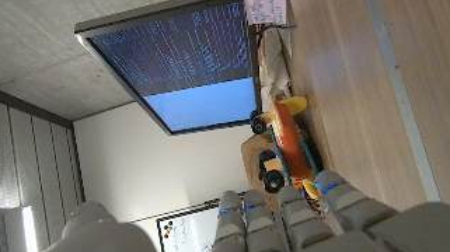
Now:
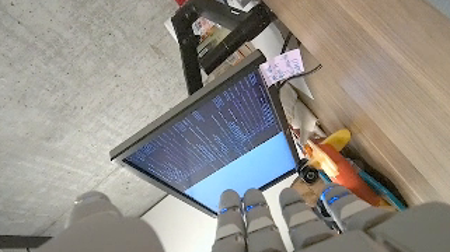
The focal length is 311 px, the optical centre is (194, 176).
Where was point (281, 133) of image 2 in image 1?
[250, 78]
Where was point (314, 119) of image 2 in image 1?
[287, 79]
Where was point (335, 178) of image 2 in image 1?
[279, 138]
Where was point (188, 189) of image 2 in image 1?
[148, 97]
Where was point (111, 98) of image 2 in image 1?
out of view
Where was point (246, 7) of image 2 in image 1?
out of view
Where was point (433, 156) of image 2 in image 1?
[340, 140]
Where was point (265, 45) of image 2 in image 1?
out of view
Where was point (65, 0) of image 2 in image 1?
out of view
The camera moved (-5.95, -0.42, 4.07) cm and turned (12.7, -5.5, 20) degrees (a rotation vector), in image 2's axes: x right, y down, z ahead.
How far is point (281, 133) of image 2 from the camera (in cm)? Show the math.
Match in image 1: (250, 78)
Lens distortion: small, but non-square pixels can throw off triangulation
Depth by eye ≈ 84.9 cm
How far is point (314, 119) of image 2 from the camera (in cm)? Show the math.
Match in image 1: (287, 79)
Lens distortion: small, but non-square pixels can throw off triangulation
Depth by eye ≈ 93.8 cm
